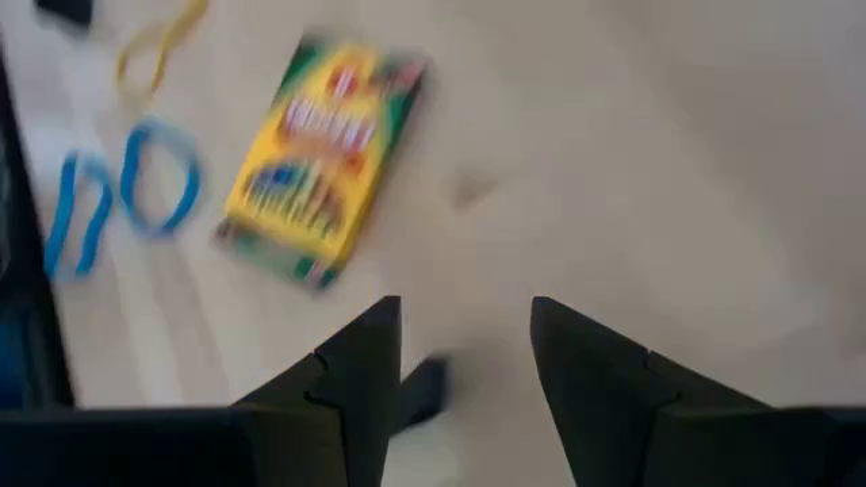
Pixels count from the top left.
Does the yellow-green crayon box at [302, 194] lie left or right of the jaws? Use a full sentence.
In this image, the yellow-green crayon box at [302, 194] sits on the gripper's left.
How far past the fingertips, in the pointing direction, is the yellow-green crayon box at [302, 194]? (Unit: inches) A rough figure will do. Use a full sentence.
The yellow-green crayon box at [302, 194] lies ahead of the gripper tips, along the gripper axis, by 4 in.
